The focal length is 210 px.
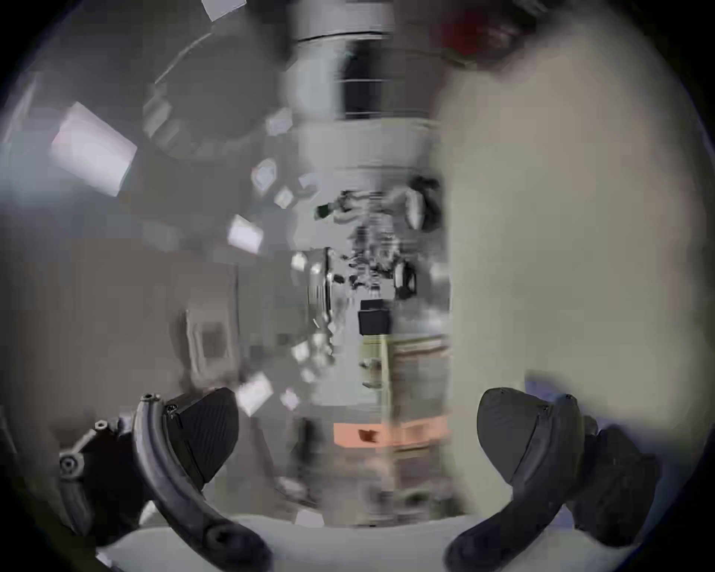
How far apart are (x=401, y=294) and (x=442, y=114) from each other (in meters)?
3.191

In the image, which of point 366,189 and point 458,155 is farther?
point 366,189

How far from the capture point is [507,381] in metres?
0.490

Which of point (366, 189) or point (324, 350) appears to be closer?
point (366, 189)

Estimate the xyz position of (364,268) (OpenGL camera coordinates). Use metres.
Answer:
(0.118, 0.346, -4.059)

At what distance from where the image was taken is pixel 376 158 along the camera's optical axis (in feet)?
9.472

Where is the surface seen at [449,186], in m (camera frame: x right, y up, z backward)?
(0.434, 0.475, -0.872)

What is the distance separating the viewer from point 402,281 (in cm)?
369.4

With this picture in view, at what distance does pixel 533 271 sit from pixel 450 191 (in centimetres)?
63.8

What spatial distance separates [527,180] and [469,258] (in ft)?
1.424

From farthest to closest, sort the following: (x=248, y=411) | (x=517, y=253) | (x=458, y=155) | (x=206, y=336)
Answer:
(x=248, y=411), (x=206, y=336), (x=458, y=155), (x=517, y=253)

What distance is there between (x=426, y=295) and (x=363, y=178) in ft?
7.536

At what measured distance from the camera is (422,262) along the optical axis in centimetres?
335.6

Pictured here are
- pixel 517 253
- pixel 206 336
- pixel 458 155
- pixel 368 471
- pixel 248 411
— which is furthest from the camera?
pixel 368 471

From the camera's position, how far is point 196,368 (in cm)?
225.8

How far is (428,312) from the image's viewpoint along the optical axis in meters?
3.262

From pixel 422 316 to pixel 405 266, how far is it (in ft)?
3.170

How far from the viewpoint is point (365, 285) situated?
4100 mm

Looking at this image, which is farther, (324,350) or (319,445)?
(324,350)

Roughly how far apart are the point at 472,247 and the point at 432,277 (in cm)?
225.4

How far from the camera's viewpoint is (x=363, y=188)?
12.525 feet

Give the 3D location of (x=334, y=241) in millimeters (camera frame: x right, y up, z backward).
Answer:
(-663, 1296, -6012)

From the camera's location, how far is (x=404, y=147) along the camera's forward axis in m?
2.613
